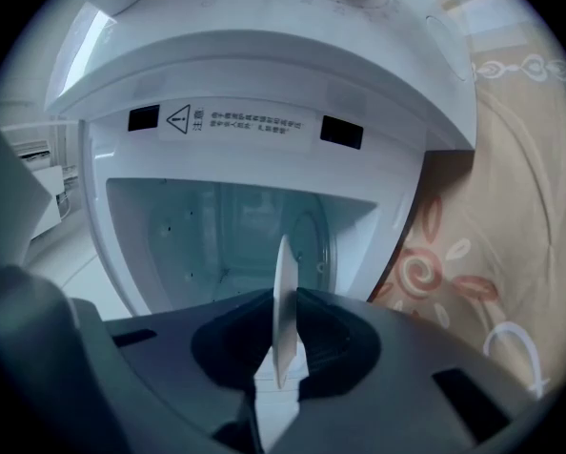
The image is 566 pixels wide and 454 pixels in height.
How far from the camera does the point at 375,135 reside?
56mm

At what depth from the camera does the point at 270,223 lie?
341mm

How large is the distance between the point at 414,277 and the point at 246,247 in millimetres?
343

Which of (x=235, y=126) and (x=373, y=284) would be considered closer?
(x=235, y=126)

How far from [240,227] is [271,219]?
0.250 ft

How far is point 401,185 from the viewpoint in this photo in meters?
0.07

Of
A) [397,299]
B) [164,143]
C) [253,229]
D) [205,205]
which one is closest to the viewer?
[164,143]

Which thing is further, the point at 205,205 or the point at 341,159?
the point at 205,205

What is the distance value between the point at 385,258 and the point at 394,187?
54mm

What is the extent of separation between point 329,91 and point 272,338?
0.471 feet

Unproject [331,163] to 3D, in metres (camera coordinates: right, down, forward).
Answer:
(0.023, -0.031, 0.065)

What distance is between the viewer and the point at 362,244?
9.5 cm

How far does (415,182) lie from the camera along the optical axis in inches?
2.71

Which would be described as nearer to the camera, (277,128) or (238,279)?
(277,128)

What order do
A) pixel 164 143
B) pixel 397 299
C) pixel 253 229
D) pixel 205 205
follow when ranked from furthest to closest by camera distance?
pixel 253 229 → pixel 205 205 → pixel 397 299 → pixel 164 143

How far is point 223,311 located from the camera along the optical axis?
0.06 m

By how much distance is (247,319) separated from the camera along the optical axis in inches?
2.69

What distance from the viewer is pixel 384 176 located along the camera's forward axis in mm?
68

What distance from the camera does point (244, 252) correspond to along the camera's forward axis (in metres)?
0.37

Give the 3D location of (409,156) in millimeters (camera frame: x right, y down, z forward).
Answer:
(73, -40, 61)

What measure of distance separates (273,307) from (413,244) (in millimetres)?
119

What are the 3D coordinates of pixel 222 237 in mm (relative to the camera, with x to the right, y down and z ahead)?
(-147, 25, 336)

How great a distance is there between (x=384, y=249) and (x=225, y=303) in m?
0.11
